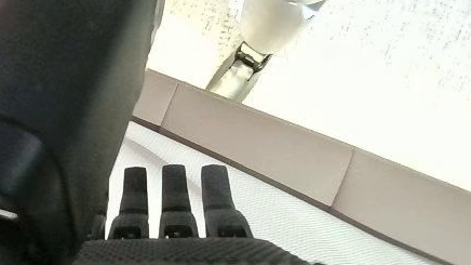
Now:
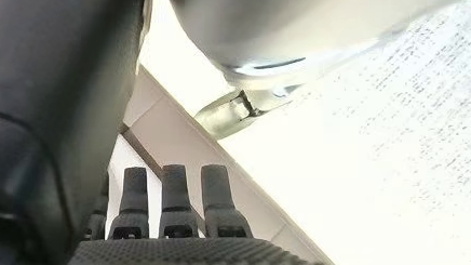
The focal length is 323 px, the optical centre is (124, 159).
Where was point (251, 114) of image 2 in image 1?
[254, 70]
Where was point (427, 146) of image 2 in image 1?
[425, 29]
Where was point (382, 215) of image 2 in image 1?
[417, 109]
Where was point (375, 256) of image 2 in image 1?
[428, 151]
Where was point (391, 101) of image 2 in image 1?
[373, 3]
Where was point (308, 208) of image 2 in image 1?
[346, 134]
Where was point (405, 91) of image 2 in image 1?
out of view
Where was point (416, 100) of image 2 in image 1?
out of view
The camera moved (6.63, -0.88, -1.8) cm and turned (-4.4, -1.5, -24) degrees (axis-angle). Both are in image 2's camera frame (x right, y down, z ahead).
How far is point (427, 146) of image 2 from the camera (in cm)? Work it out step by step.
Same point in image 1: (425, 29)
Lens distortion: small
With the camera's turn undone = (425, 29) rotated by (4.4, 1.5, 24) degrees = (481, 140)
Disparity in x = 481 - 427 = 54 px
Pixels from centre = 481 - 124 = 357 px
Depth = (focal length * move right - pixels from centre * move ahead) / disparity = (323 * 6.63 - 357 * (-1.8)) / 54 = (2141.49 - (-642.6)) / 54 = 2784.09 / 54 = 51.6 cm
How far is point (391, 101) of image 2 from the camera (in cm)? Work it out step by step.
Same point in image 1: (373, 3)
Lens distortion: small
With the camera's turn undone = (373, 3) rotated by (4.4, 1.5, 24) degrees = (444, 93)
Disparity in x = 444 - 391 = 53 px
Pixels from centre = 444 - 124 = 320 px
Depth = (focal length * move right - pixels from centre * move ahead) / disparity = (323 * 6.63 - 320 * (-1.8)) / 53 = (2141.49 - (-576)) / 53 = 2717.49 / 53 = 51.3 cm
